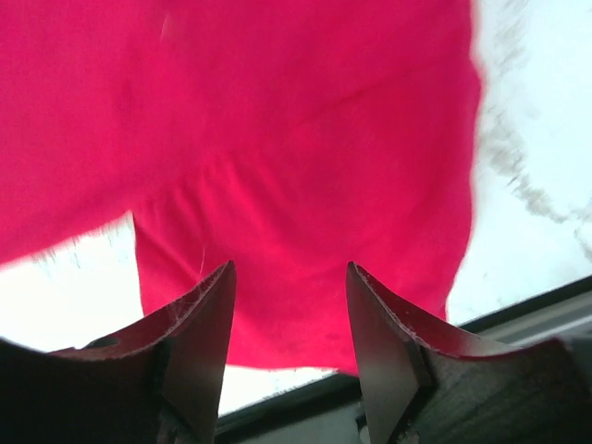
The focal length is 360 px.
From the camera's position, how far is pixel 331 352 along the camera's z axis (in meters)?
0.22

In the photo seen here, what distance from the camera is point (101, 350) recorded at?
0.218ft

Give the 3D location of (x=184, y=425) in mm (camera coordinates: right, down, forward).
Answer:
(-25, 46, 81)

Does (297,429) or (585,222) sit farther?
(297,429)

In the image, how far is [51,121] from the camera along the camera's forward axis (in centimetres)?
18.3

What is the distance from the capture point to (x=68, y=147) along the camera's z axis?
187 millimetres

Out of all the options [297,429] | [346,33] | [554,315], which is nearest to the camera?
[346,33]

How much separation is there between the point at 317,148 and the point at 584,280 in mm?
173

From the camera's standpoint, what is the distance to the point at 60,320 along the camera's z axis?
0.741 feet

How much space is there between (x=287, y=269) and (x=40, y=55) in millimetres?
164

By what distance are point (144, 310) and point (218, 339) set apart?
12.5 cm

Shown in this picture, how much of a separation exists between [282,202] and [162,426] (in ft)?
0.44

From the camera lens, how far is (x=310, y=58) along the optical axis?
0.17m

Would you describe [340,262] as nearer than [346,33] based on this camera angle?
No

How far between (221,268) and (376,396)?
0.07 meters

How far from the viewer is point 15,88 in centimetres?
17.9

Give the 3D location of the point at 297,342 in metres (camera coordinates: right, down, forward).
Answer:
(0.002, 0.074, 0.223)

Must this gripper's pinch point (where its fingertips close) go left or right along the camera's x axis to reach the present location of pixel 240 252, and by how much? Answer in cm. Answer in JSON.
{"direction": "left", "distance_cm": 2.7}

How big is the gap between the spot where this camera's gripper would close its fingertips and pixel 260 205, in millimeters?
55

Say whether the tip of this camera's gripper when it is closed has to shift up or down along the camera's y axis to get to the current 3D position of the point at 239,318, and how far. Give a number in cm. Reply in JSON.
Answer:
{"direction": "down", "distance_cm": 3.6}

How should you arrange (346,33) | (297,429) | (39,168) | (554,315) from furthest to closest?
(297,429) → (554,315) → (39,168) → (346,33)

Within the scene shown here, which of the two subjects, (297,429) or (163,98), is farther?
(297,429)

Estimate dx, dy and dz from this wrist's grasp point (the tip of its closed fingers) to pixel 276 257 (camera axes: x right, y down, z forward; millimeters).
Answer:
(-8, -2, 52)

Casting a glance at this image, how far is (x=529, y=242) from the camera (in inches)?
7.85

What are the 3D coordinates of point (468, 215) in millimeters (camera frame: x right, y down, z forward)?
(94, -4, 193)

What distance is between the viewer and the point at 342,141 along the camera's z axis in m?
0.18

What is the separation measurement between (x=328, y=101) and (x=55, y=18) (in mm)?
134
